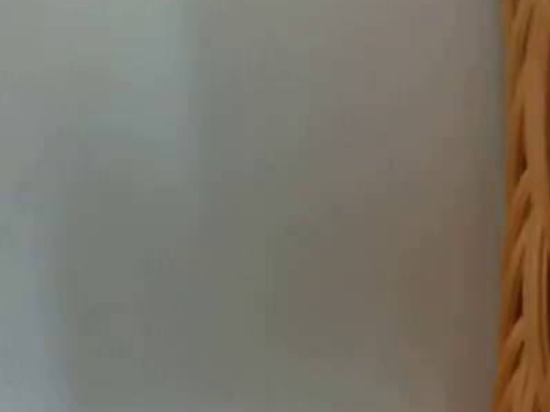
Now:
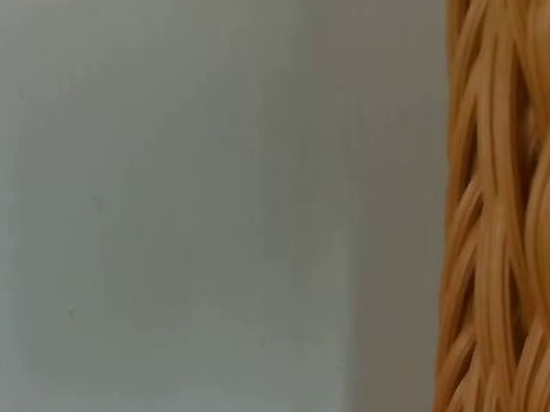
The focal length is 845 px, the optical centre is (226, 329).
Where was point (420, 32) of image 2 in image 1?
out of view
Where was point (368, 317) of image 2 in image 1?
out of view
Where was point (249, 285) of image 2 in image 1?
out of view
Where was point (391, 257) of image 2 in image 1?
out of view
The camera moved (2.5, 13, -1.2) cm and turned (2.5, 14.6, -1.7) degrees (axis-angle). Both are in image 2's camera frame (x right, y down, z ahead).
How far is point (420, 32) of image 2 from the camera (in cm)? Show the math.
In image 1: out of view, so can't triangulate
Estimated depth ≈ 21.9 cm
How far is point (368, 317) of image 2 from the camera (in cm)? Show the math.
In image 1: out of view, so can't triangulate
Estimated depth ≈ 22.9 cm
